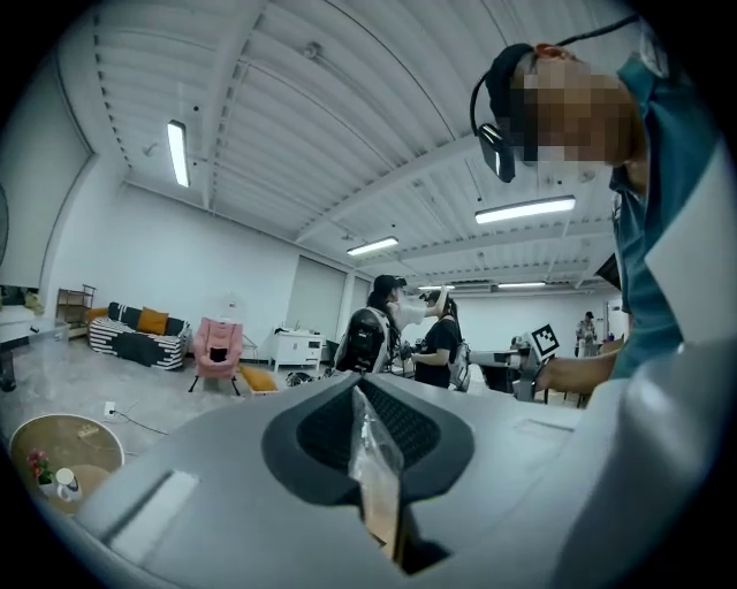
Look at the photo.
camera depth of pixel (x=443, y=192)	6.4 feet
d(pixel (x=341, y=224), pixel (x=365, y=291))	9.4 feet
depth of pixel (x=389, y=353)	3.3 feet
